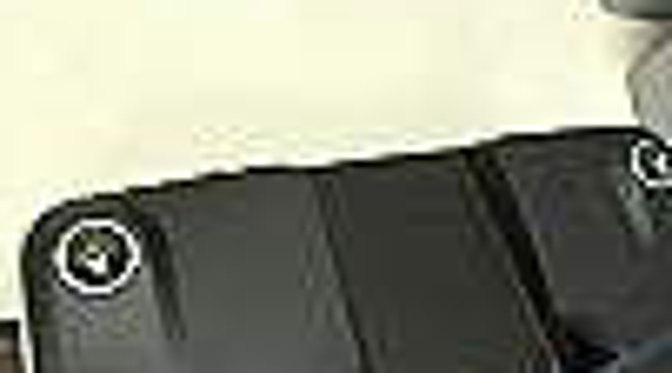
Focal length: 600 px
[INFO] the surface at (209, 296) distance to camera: 46.1 cm
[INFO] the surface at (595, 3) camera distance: 107.2 cm
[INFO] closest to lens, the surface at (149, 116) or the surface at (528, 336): the surface at (528, 336)
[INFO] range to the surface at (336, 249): 53.5 cm
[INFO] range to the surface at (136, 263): 45.2 cm
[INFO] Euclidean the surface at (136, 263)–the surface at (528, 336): 34.1 cm
